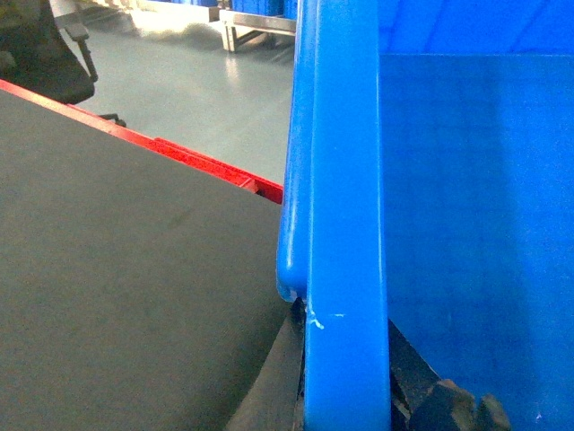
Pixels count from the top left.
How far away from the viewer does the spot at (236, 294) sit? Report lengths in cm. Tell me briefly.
Somewhere near 41.4 cm.
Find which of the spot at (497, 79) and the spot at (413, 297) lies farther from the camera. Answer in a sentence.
I think the spot at (497, 79).
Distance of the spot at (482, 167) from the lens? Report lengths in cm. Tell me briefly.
24.8 cm, roughly.
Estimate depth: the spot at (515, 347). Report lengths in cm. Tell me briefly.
Somewhere near 21.5 cm.
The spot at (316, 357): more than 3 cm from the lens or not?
yes
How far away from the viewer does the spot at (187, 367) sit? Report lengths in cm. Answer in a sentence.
I'd say 35.3 cm.
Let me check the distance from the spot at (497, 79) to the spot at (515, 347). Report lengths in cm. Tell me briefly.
Looks like 18.9 cm.
